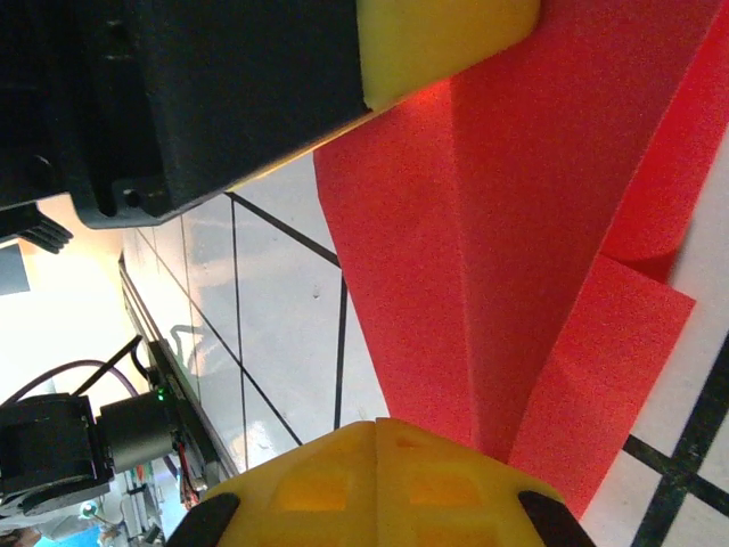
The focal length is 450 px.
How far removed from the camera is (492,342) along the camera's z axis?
0.297 feet

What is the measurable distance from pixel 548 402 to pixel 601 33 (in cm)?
6.5

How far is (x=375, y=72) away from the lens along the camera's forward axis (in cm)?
6.1

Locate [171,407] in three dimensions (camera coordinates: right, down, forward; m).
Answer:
(-0.177, 0.118, 0.411)

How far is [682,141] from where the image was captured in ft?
0.210

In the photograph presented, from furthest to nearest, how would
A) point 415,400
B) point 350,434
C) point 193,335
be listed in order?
point 193,335 > point 415,400 > point 350,434

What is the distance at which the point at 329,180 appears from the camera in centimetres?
13.0

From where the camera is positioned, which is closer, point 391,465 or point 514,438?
point 391,465

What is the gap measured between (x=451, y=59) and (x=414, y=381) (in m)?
0.076

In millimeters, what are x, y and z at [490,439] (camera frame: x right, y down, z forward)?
(27, 35, 96)

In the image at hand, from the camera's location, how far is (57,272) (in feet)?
1.999

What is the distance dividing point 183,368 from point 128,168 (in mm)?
356

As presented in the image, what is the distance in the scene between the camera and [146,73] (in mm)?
64

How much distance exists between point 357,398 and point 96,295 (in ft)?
2.062

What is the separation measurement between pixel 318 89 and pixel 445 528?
0.199 ft

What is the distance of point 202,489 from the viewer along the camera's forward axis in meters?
0.405

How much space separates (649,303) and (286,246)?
5.23 inches

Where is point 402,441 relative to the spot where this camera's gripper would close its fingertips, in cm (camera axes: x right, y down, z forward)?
(0.5, -0.5, -1.4)

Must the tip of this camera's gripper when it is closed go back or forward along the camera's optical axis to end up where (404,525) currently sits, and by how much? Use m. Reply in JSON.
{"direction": "back", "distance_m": 0.037}

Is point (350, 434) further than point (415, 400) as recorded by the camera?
No

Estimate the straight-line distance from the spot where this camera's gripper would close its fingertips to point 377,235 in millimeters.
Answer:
50

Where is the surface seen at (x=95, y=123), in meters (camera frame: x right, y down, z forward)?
(-0.045, -0.026, 0.075)

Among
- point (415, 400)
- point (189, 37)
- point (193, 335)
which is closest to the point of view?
point (189, 37)

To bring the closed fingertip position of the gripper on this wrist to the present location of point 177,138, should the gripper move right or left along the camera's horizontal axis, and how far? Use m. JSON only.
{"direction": "left", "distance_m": 0.030}

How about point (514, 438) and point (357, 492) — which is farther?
point (514, 438)

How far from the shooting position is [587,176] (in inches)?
2.80

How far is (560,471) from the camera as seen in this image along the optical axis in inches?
3.55
